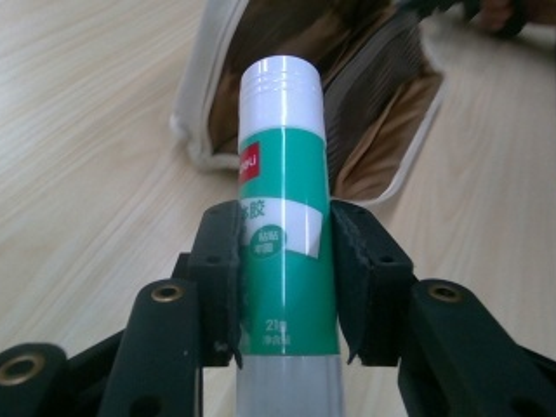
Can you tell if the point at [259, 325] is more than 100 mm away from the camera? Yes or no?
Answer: no
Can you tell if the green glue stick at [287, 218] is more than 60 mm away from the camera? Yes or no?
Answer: yes
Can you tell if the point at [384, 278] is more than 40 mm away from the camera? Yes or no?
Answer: yes
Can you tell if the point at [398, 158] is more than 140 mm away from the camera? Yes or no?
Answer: yes
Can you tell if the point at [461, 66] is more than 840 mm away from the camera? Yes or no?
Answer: no
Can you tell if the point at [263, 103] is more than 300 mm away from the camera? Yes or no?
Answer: no
